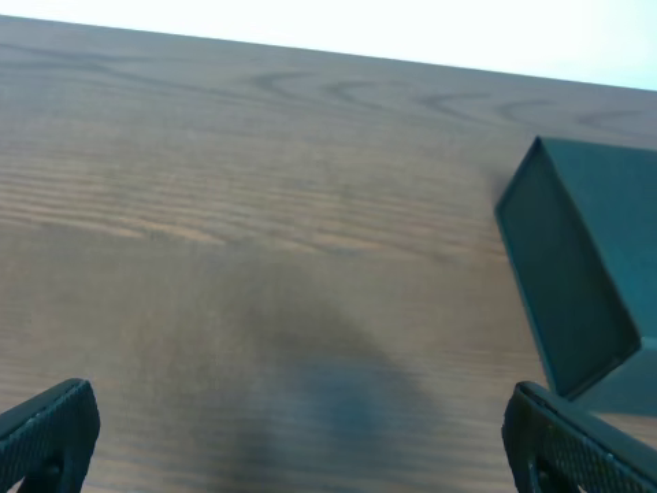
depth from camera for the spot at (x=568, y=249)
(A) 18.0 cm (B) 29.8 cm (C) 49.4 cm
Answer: (B) 29.8 cm
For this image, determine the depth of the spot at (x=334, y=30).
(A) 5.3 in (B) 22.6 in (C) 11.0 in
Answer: (B) 22.6 in
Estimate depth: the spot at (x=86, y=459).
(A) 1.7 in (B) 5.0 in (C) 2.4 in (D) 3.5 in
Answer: (D) 3.5 in
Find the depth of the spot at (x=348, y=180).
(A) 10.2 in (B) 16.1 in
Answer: (B) 16.1 in
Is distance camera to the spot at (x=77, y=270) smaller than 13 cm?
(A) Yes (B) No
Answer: (B) No
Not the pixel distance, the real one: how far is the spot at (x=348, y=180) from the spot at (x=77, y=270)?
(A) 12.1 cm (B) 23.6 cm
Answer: (B) 23.6 cm
